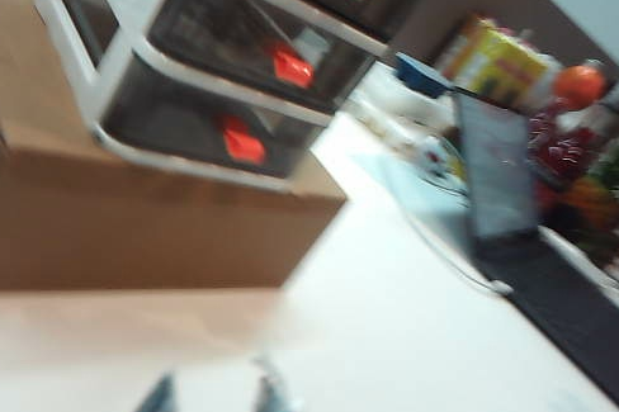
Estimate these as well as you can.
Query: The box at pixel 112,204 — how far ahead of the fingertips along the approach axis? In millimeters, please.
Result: That'd be 184mm.
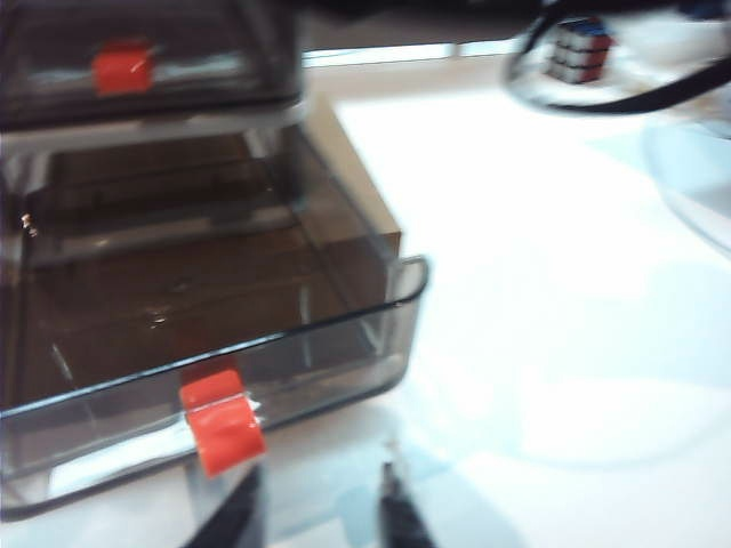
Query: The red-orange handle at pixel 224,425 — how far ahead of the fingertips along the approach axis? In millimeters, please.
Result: That'd be 27mm.
